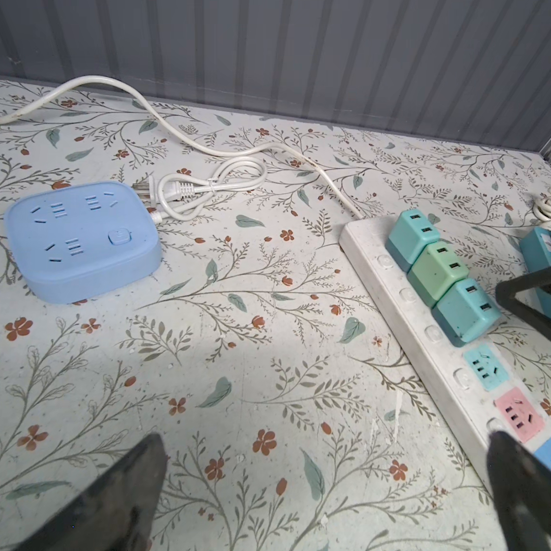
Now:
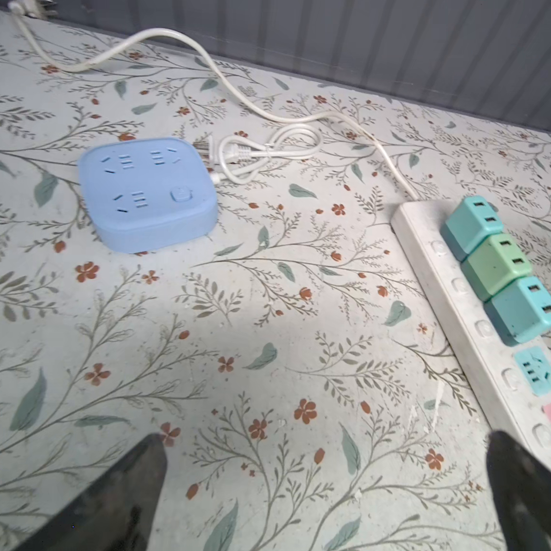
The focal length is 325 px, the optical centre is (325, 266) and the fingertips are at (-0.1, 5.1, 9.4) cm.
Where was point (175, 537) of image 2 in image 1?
out of view
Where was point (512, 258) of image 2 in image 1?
[449, 263]
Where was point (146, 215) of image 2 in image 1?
[82, 262]
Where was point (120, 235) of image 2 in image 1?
[55, 286]
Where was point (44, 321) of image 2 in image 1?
out of view
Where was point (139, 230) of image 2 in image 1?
[75, 278]
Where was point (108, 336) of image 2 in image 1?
[45, 395]
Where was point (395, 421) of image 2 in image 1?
[356, 438]
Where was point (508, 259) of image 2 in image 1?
[446, 265]
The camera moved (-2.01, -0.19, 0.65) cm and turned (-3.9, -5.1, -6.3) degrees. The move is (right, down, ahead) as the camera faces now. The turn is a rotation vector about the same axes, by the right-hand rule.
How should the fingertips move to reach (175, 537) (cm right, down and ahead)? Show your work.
In image 1: out of view, so can't triangulate
Depth: about 18.8 cm
Right of the camera: about -8.8 cm
Down from the camera: about 14.7 cm
From the fingertips = (right, down, depth) - fingertips = (-8.8, 14.7, 18.8) - (-0.1, 5.1, 9.4) = (-8.7, 9.6, 9.4) cm
Between the fingers? no
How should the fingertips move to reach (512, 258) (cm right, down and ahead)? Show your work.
In image 1: (449, 263)
Lens distortion: small
Corrected for the turn = (449, 263) rotated by (3.9, 5.1, 6.3) degrees = (484, 256)
Shift in x = 484 - 512 = -28 px
Pixels from centre = 484 - 325 = 159 px
Depth = (focal length * move right - pixels from centre * move ahead) / shift = (325 * (-2.01) - 159 * 0.65) / (-28) = (-653.25 - 103.35) / (-28) = -756.6 / (-28) = 27.0 cm
Right of the camera = (x - centre x) * depth / focal length = (512 - 325) * 27.0 / 325 = 15.5 cm
Down from the camera = (y - centre y) * depth / focal length = (258 - 266) * 27.0 / 325 = -0.7 cm
From the fingertips = (right, down, depth) - fingertips = (15.5, -0.7, 27.0) - (-0.1, 5.1, 9.4) = (15.6, -5.8, 17.6) cm
Between the fingers? no
